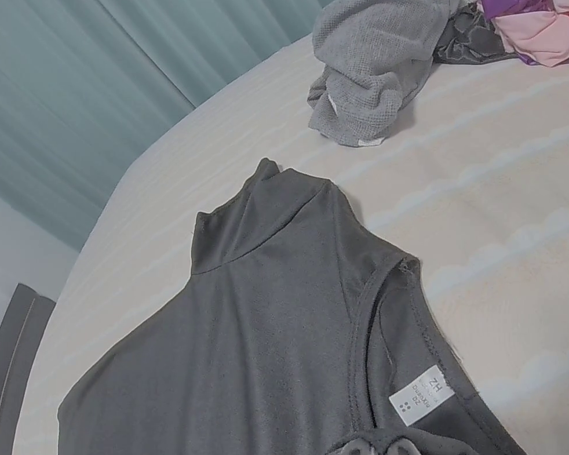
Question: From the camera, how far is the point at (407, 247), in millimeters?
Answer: roughly 200 millimeters

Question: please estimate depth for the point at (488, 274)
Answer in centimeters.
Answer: roughly 15.0 centimeters

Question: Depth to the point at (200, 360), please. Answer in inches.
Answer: roughly 10.2 inches

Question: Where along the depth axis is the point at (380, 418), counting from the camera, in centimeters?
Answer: roughly 13.5 centimeters

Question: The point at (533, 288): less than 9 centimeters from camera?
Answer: no

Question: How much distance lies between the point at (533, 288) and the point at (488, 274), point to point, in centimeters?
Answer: roughly 2.9 centimeters

